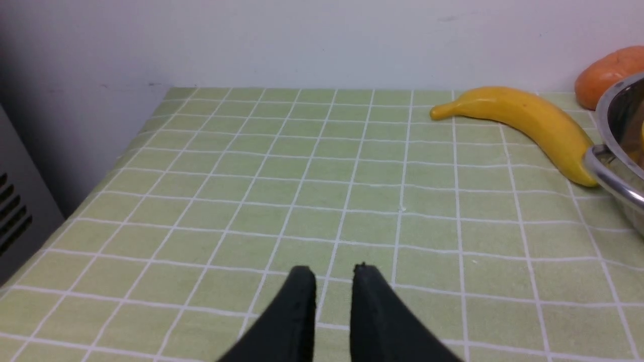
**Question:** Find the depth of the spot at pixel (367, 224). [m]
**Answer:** 0.367 metres

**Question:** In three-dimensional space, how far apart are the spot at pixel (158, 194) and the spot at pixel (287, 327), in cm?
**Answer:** 36.0 centimetres

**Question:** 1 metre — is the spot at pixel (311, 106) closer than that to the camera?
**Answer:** yes

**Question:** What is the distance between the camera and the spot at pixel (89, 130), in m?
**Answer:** 0.685 metres

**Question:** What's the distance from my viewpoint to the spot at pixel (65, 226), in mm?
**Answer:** 384 millimetres

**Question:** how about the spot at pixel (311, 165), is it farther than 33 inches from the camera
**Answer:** no

